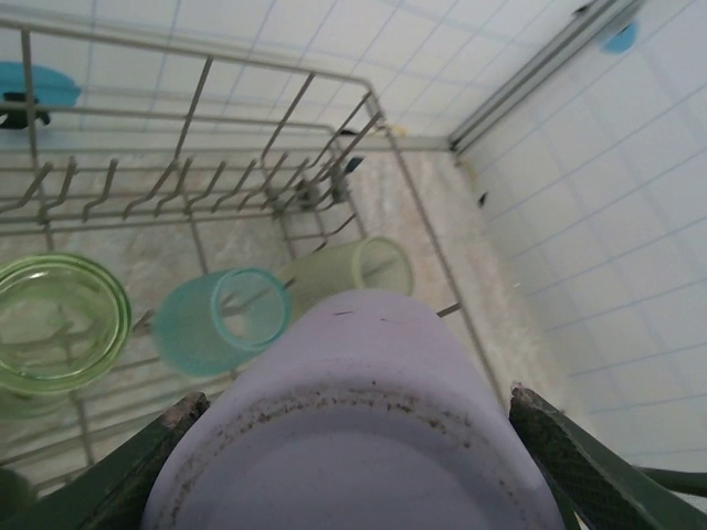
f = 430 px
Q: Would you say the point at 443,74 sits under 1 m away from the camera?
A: yep
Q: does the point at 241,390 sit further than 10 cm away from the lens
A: nope
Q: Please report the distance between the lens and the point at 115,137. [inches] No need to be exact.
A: The range from the camera to the point at 115,137 is 17 in.
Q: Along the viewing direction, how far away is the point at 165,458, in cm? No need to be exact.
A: Measured from the camera, the point at 165,458 is 7 cm away.
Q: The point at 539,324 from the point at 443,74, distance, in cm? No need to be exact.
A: The straight-line distance between the point at 539,324 and the point at 443,74 is 43 cm.
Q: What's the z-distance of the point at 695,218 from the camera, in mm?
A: The z-distance from the camera to the point at 695,218 is 546 mm.
